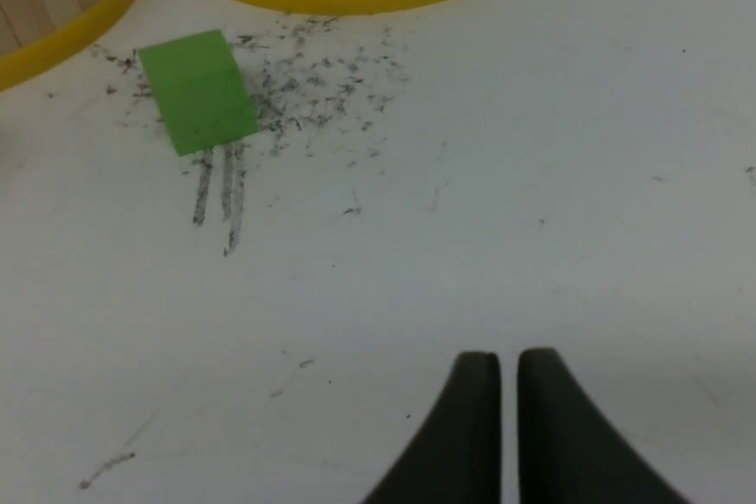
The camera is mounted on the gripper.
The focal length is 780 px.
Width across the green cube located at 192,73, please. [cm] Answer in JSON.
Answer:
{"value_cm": 3.5}
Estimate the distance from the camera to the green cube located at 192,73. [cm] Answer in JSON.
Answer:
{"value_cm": 31.7}
